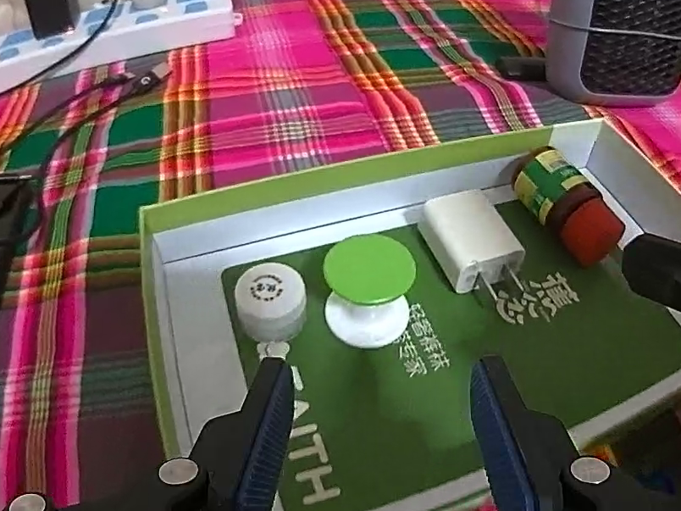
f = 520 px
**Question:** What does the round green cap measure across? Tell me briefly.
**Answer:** The round green cap measures 0.033 meters across.

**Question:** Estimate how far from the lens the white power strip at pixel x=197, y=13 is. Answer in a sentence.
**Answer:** The white power strip at pixel x=197, y=13 lies at roughly 0.365 meters from the camera.

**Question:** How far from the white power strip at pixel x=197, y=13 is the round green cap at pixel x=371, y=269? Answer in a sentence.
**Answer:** A straight line from the round green cap at pixel x=371, y=269 to the white power strip at pixel x=197, y=13 would be 0.291 meters long.

